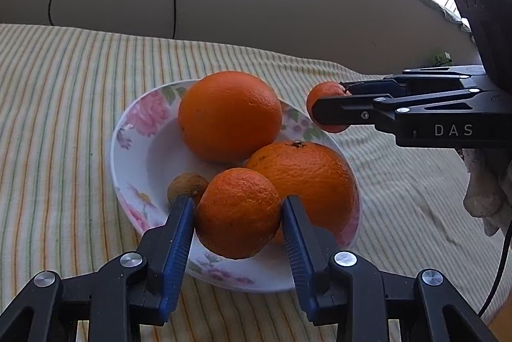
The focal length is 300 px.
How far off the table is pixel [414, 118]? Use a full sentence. Measured up from the table, pixel [414, 118] is at 4.6 inches.
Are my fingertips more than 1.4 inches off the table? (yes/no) yes
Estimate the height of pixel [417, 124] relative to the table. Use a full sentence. Relative to the table, the height of pixel [417, 124] is 4.6 inches.
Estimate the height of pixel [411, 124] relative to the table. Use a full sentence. Measured up from the table, pixel [411, 124] is at 4.5 inches.
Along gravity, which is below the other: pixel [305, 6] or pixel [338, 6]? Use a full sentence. Of pixel [305, 6] and pixel [338, 6], pixel [305, 6] is lower.
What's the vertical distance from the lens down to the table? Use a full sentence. The lens's height over the table is 6.5 inches.
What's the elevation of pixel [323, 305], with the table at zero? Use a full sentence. Measured up from the table, pixel [323, 305] is at 4.0 inches.
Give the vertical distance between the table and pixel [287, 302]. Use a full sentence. Relative to the table, the height of pixel [287, 302] is 0.0 inches.
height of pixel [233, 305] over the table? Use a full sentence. Relative to the table, the height of pixel [233, 305] is 0.0 inches.
